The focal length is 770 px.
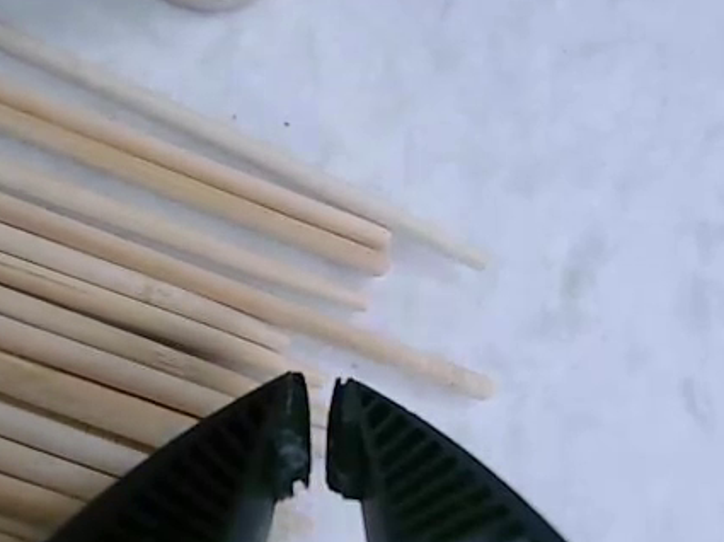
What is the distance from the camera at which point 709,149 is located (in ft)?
0.729

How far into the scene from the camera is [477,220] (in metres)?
0.193

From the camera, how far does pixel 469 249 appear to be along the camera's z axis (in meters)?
0.189

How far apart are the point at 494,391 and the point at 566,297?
0.106 ft

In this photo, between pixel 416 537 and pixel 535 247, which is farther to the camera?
pixel 535 247

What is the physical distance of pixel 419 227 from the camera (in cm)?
18.5

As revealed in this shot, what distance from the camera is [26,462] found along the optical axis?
0.150 m

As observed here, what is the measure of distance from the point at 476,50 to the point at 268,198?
7.4 cm

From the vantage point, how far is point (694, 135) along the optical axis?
0.222 m

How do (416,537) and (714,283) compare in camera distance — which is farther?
(714,283)

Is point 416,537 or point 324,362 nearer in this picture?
point 416,537

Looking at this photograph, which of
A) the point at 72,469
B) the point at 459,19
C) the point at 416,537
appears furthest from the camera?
the point at 459,19

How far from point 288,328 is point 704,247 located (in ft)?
0.385

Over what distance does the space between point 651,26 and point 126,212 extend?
158mm

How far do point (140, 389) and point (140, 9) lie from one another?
0.291ft

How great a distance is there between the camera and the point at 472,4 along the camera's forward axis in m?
0.211

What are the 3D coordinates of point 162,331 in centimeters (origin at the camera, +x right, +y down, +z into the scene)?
(-4.3, 1.3, 16.6)

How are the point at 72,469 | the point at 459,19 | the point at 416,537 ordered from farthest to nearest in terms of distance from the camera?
the point at 459,19 > the point at 72,469 > the point at 416,537

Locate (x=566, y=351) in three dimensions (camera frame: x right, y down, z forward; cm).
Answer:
(5.0, 2.0, 19.2)

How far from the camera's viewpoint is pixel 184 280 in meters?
0.169

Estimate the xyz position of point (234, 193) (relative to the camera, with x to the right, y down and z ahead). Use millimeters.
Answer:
(-29, -18, 174)

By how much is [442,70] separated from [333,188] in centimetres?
4.8

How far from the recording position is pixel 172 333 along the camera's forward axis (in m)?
0.166
